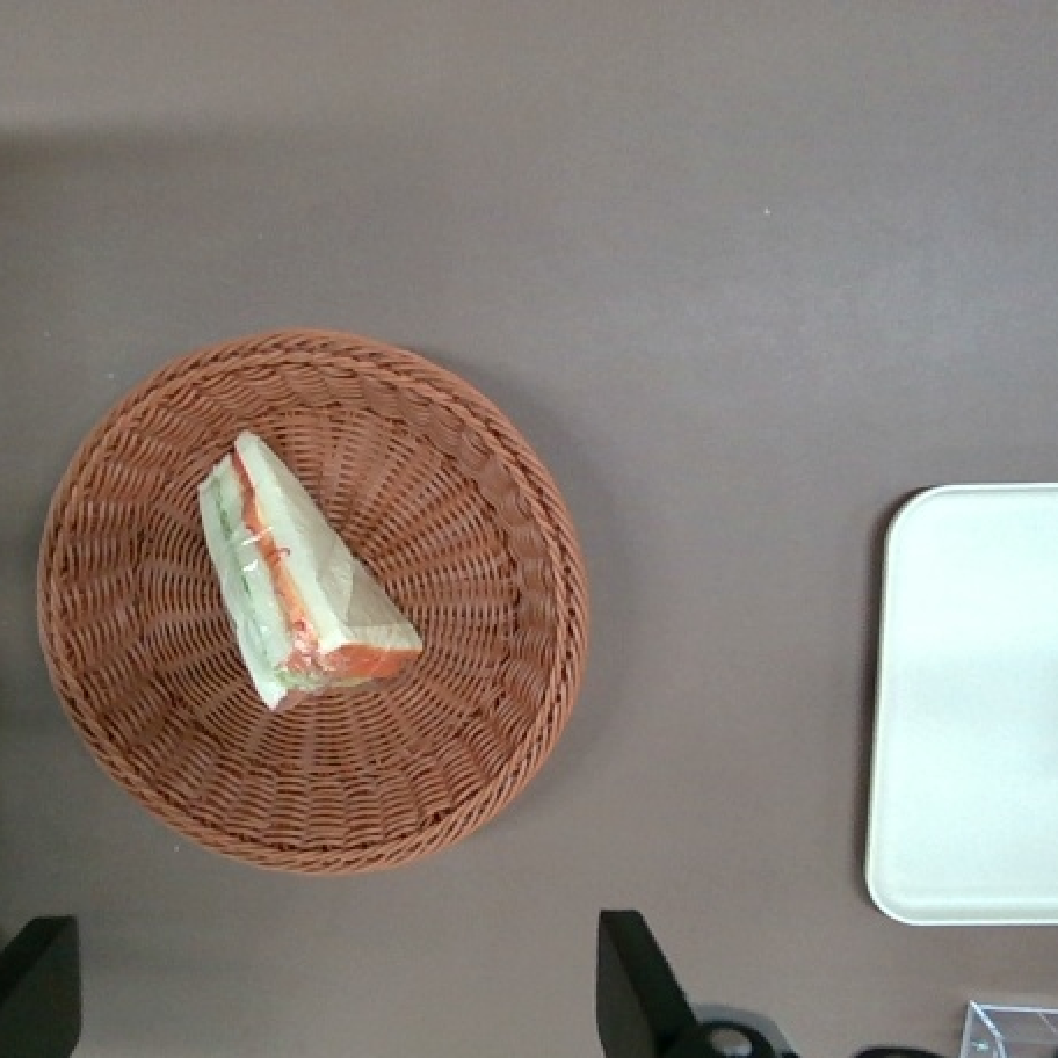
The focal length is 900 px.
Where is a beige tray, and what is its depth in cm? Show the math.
Location: (1017, 743)
Opposite edges: (1033, 486), (1033, 924)
Span in pixels = 924 - 486 = 438 px
Actual span ~ 26.4 cm
Distance from the camera = focal length * actual span / span in pixels = 900 * 26.4 / 438 = 54.2 cm
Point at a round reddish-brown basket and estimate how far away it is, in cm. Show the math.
Location: (309, 799)
Opposite edges: (40, 600), (588, 600)
Span in pixels = 588 - 40 = 548 px
Actual span ~ 29.0 cm
Distance from the camera = focal length * actual span / span in pixels = 900 * 29.0 / 548 = 47.6 cm
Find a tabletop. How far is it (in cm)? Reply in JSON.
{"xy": [764, 256], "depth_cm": 48.1}
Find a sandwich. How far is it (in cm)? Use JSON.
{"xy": [295, 583], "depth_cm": 41.7}
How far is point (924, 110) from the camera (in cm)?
46.4
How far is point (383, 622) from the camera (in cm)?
46.0
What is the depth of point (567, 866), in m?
0.549
